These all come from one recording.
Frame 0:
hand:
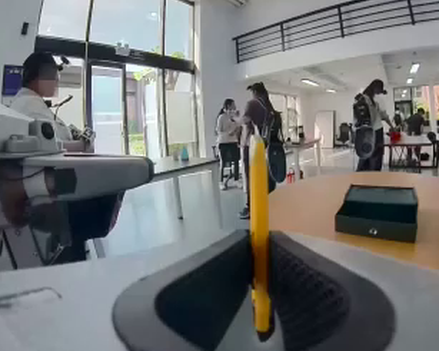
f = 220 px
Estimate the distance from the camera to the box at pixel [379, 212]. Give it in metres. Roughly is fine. approx. 0.6 metres
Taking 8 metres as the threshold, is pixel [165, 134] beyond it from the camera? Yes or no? no
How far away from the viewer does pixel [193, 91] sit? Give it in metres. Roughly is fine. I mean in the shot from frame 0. approx. 4.9 metres
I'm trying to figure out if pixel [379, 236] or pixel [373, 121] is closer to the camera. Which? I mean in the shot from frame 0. pixel [379, 236]
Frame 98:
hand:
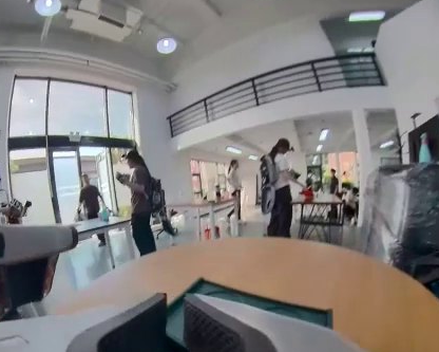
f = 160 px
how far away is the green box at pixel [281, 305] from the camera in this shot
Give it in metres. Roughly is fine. approx. 0.2 metres
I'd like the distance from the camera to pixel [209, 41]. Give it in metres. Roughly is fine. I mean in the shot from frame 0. approx. 4.6 metres
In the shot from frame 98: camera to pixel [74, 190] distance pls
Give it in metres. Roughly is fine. approx. 2.7 metres
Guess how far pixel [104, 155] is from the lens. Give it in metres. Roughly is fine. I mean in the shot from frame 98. approx. 3.6 metres
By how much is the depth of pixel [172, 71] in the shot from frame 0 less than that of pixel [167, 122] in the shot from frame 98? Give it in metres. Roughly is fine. 0.8 metres
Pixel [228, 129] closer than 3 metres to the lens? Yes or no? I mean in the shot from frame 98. no
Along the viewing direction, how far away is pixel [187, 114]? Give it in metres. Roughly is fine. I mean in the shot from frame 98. approx. 5.0 metres
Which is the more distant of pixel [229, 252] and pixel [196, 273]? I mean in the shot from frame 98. pixel [229, 252]
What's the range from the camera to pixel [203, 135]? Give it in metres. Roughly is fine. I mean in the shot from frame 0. approx. 5.1 metres
